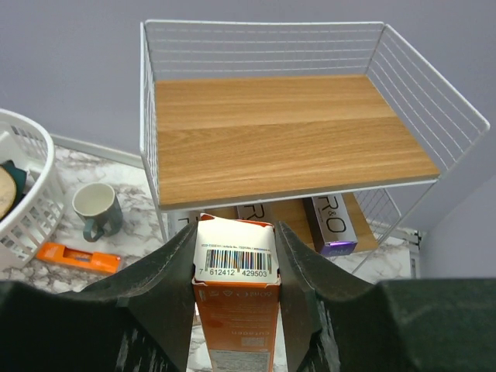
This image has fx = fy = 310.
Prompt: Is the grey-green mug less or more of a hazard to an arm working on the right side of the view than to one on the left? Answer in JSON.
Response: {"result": "less"}

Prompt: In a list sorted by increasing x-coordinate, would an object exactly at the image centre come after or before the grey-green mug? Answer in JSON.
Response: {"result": "after"}

